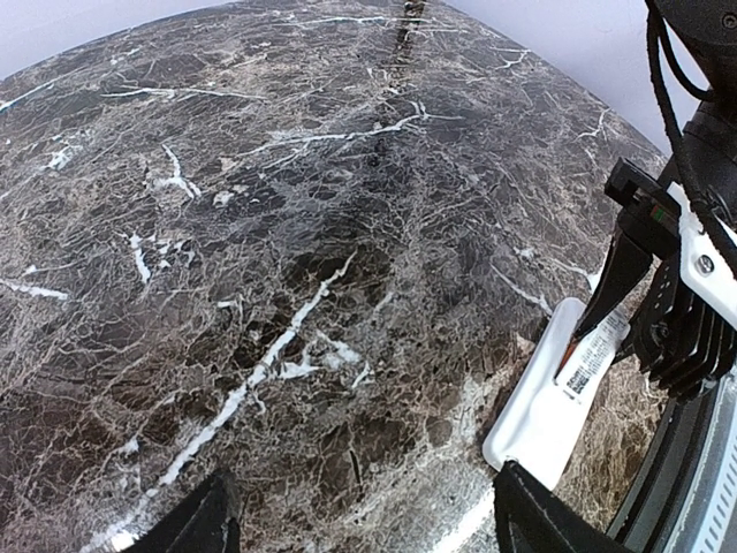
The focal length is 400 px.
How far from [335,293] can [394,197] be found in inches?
3.74

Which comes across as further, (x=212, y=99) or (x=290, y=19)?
(x=290, y=19)

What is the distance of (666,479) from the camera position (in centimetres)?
19.5

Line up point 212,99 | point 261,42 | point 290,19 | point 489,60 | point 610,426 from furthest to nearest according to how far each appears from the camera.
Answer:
point 489,60, point 290,19, point 261,42, point 212,99, point 610,426

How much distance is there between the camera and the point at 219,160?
0.276m

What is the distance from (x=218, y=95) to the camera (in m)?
0.322

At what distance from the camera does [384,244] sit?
259 millimetres

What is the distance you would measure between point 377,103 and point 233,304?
24.8 centimetres

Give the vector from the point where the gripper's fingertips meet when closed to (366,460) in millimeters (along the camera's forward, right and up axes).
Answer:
(90, 1, -37)

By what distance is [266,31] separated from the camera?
1.365 ft

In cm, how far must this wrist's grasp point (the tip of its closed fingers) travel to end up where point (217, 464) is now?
10.9

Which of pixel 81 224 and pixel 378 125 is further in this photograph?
pixel 378 125

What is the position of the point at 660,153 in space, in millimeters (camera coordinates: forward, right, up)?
(476, 476, 196)

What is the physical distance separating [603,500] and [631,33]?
0.687 m

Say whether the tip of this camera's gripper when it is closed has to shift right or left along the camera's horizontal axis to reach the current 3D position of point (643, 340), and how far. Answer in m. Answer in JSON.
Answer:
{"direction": "right", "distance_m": 0.088}

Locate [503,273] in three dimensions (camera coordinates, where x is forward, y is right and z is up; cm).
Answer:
(26.6, 10.2, 0.3)

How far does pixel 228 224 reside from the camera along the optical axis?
0.805ft

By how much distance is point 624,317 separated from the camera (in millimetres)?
201

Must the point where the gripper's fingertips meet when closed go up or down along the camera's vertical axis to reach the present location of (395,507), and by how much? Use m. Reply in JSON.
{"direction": "down", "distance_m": 0.058}

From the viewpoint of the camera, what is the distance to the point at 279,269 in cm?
23.4

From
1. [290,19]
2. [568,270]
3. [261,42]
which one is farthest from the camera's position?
[290,19]

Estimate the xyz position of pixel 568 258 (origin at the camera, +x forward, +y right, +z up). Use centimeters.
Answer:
(28.9, 16.9, 1.6)

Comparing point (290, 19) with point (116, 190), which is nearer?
point (116, 190)

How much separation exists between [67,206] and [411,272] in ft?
0.817

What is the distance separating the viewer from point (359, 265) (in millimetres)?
247

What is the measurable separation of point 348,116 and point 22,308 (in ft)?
0.979

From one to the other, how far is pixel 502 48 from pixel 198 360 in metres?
0.625
